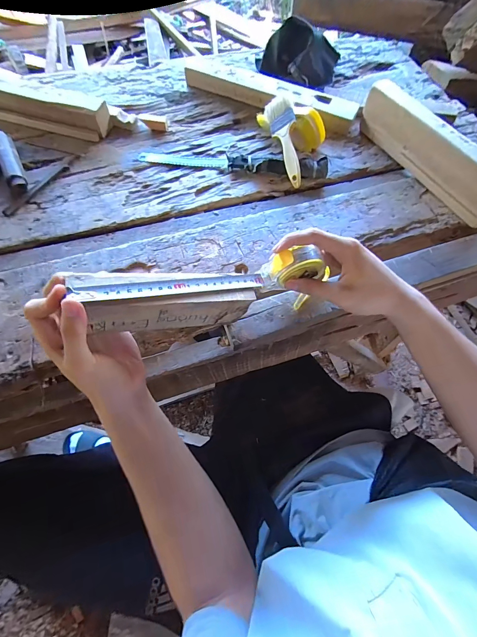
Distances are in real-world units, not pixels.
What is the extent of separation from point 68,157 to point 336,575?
2.221 feet

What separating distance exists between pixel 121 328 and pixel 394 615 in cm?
31.1

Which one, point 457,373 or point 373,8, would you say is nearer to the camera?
point 457,373

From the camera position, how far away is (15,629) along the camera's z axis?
2.595 feet

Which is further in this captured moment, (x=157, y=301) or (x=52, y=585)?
(x=52, y=585)

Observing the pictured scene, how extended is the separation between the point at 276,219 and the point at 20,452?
38.57 inches

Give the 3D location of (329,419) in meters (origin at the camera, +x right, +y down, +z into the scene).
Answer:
(0.149, 0.165, 0.499)

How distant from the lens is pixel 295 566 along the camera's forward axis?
28.3 centimetres

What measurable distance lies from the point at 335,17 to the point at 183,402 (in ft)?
5.638

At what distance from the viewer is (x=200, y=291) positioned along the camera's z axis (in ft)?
1.042

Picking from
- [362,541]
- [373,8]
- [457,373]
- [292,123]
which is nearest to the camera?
[362,541]

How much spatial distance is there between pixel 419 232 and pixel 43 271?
557 mm

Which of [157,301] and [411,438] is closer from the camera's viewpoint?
[157,301]

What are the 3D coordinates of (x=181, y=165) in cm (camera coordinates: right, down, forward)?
(-9.9, -26.6, 52.9)

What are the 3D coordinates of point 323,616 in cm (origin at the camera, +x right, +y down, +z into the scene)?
(6.5, 22.5, 23.1)

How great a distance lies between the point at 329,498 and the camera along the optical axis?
1.255ft

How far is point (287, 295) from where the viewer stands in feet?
1.345

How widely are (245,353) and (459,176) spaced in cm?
41.4

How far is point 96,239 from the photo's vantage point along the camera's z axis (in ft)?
1.514

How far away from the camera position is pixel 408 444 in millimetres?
440

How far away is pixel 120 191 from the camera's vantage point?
1.635 feet

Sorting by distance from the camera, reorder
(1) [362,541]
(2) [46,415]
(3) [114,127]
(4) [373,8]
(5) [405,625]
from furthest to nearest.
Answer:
(4) [373,8], (3) [114,127], (2) [46,415], (1) [362,541], (5) [405,625]

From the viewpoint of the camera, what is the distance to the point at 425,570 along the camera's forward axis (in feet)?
0.738
